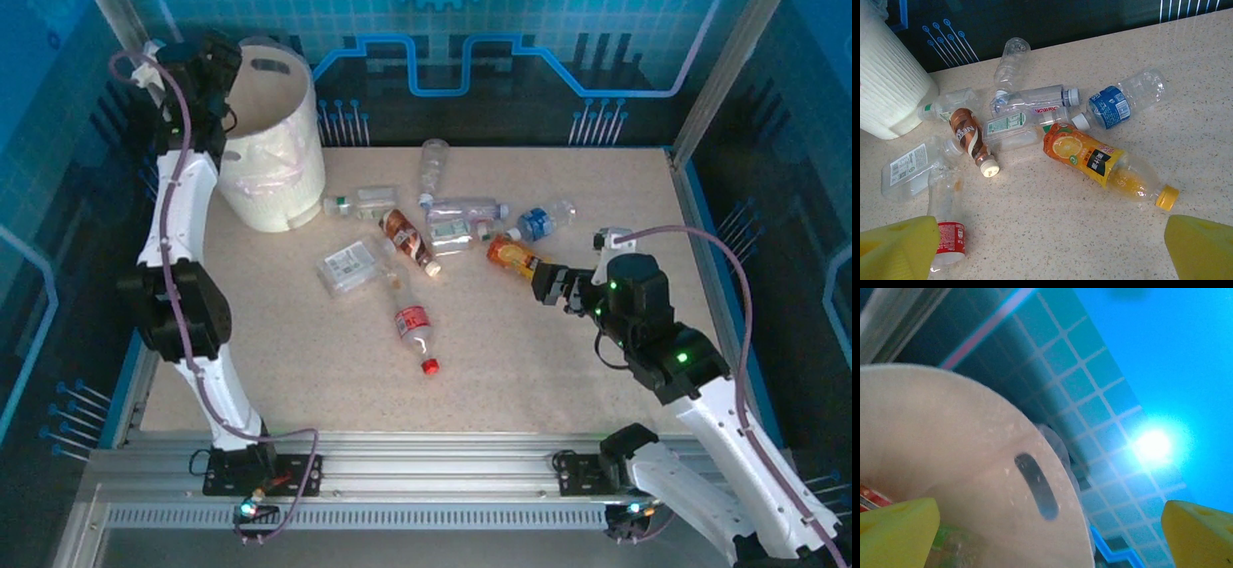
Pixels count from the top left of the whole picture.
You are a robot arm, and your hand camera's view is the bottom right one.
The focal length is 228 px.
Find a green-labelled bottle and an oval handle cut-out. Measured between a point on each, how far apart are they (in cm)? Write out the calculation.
Green-labelled bottle: at (947, 544), depth ≈ 28.9 cm
Oval handle cut-out: at (1036, 486), depth ≈ 27.5 cm
Offset in the image plane ≈ 13.9 cm
Depth offset = 28.9 - 27.5 = 1.4 cm
Straight-line distance = √(offset in the image plane² + depth offset²) = √(13.9² + 1.4²) = 14.0 cm
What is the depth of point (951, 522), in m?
0.296
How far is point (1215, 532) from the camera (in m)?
0.063
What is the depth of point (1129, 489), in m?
0.295
